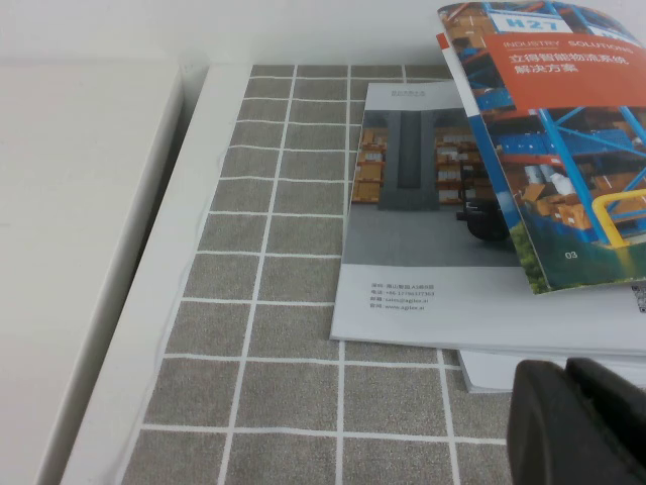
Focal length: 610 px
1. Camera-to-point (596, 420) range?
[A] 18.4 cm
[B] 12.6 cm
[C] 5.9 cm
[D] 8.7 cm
[D]
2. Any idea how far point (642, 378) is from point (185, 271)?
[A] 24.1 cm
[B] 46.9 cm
[A]
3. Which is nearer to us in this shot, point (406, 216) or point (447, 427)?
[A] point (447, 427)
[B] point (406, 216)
[A]
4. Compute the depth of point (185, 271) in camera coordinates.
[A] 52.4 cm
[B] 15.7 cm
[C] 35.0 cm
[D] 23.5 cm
[C]
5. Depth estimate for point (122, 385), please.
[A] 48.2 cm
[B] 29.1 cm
[B]
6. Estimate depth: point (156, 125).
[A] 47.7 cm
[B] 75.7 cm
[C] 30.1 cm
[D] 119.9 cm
[A]
